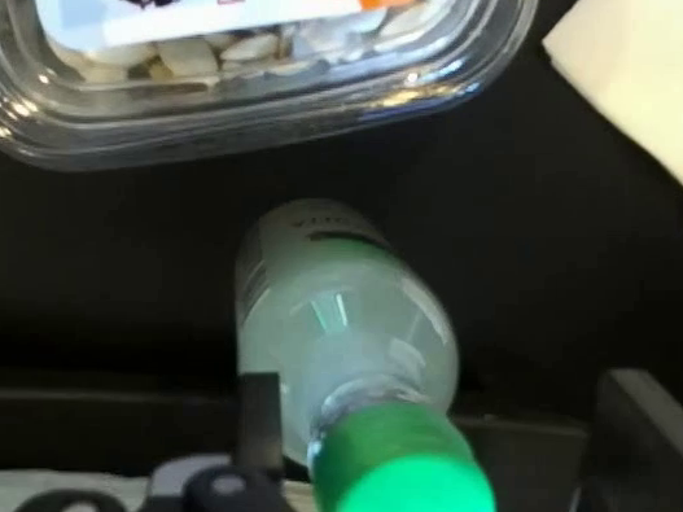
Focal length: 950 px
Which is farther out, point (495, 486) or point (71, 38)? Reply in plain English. Point (495, 486) is deeper.
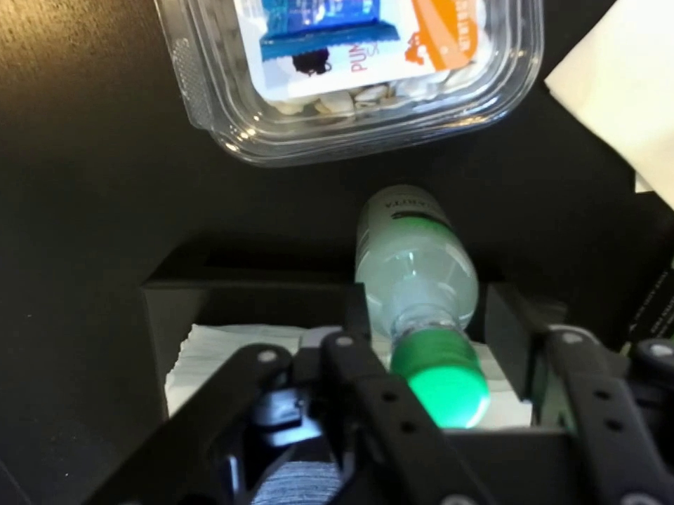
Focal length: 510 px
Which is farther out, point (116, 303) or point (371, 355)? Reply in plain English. Point (116, 303) is deeper.
